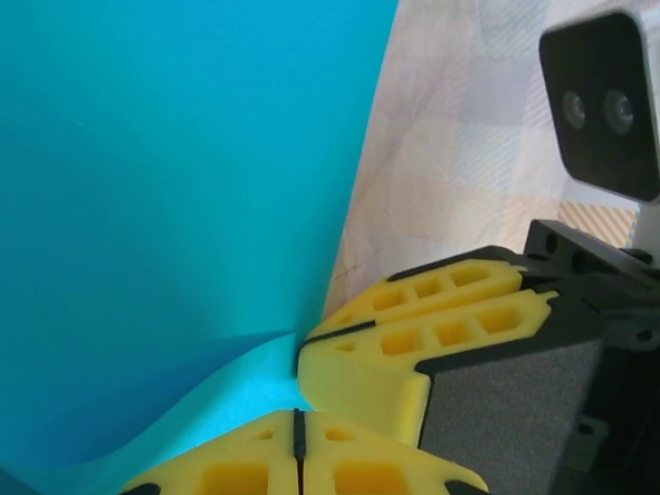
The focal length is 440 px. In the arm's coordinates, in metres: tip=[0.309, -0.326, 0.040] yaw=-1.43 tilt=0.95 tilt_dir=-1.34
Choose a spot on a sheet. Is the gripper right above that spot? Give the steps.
Sheet: at (156, 190)
Spot straight below the gripper: (229, 400)
Offset right in the image ≈ -0.014 m
Offset up in the image ≈ 0.052 m
Image right, in the arm's axes = (cos(yaw), sin(yaw)) = (cos(-1.43), sin(-1.43)) = (0.140, -0.990)
Image up, in the arm's axes = (-sin(yaw), cos(yaw)) = (0.990, 0.140)
Move = offset right · image right + offset up · image up = -0.014 · (0.140, -0.990) + 0.052 · (0.990, 0.140) = (0.050, 0.021) m
Target = tip + move = (0.309, -0.326) + (0.050, 0.021) = (0.359, -0.305) m
Distance to move = √(0.050² + 0.021²) = 0.054 m
Lined up (within 0.02 m)? 0.054 ≥ 0.02, so no
